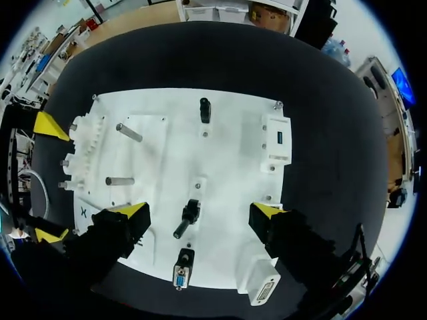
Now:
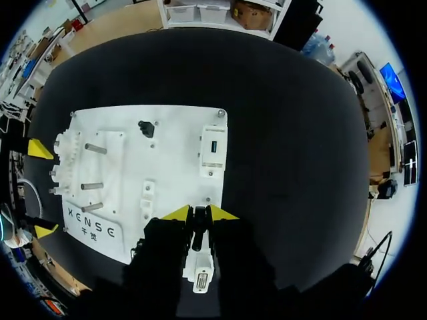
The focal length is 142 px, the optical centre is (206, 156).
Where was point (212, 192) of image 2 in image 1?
[272, 189]
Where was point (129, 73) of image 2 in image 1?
[167, 57]
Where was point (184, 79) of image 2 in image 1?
[233, 68]
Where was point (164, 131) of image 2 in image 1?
[218, 117]
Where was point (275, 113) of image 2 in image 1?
[321, 111]
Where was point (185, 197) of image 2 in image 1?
[242, 196]
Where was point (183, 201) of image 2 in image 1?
[242, 199]
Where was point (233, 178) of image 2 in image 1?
[291, 173]
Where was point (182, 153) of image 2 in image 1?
[241, 144]
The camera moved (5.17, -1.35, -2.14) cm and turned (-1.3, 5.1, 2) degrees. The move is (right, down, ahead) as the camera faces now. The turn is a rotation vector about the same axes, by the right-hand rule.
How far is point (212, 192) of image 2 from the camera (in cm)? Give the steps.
Match in image 1: (272, 189)
Lens distortion: too large to triangulate
Depth by eye ≈ 16.3 cm
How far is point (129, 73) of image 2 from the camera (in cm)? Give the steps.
Match in image 1: (167, 57)
Lens distortion: too large to triangulate
Depth by eye ≈ 19.2 cm
